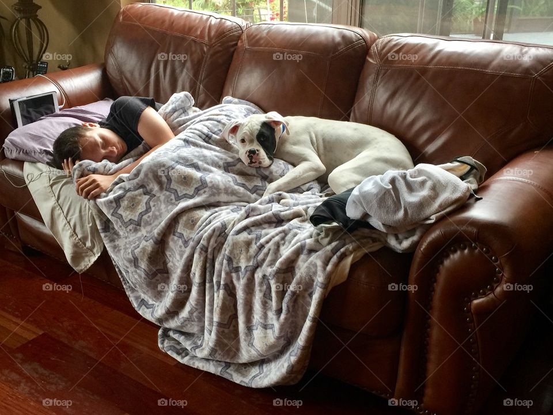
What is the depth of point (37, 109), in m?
2.391
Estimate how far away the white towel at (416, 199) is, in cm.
143.4
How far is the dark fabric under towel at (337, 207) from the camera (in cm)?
150.0
